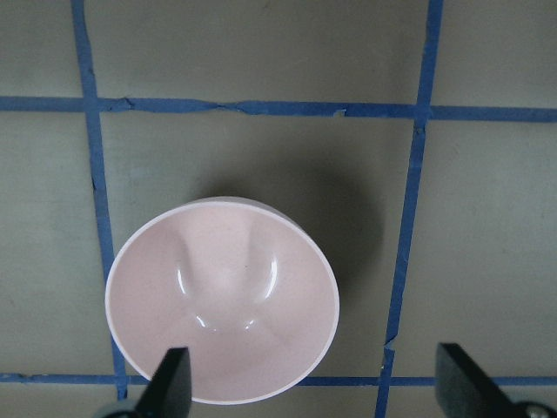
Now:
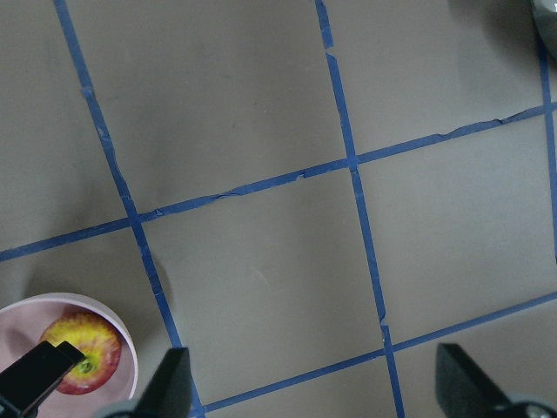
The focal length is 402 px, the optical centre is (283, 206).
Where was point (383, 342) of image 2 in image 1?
[381, 370]
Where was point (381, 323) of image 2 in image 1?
[387, 345]
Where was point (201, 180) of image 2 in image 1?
[197, 75]
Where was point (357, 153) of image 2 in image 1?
[432, 103]
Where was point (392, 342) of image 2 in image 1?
[393, 374]
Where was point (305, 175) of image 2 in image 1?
[347, 112]
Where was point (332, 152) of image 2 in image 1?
[396, 90]
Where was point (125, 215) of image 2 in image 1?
[80, 95]
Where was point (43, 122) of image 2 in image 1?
out of view
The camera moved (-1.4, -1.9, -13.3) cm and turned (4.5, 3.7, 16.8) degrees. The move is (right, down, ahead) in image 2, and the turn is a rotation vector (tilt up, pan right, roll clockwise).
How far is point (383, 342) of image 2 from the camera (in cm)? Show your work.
In image 1: (381, 370)
Lens distortion: small
Without the rotation = (381, 370) rotated by (-4.5, -3.7, -16.8) degrees = (405, 372)
Shift in y = 372 − 342 = 30 px
Pixels from centre = 372 − 206 = 166 px
Depth = (focal length × move down − pixels from centre × move ahead) / shift = (402 × (-1.9) − 166 × (-13.3)) / 30 = (-763.8 − (-2207.8)) / 30 = 1444 / 30 = 48.1 cm
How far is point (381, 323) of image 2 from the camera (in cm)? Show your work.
In image 1: (387, 345)
Lens distortion: small
Without the rotation = (387, 345) rotated by (-4.5, -3.7, -16.8) degrees = (403, 345)
Shift in x = 403 − 381 = 22 px
Pixels from centre = 403 − 283 = 120 px
Depth = (focal length × move right − pixels from centre × move ahead) / shift = (402 × (-1.4) − 120 × (-13.3)) / 22 = (-562.8 − (-1596)) / 22 = 1033.2 / 22 = 47.0 cm
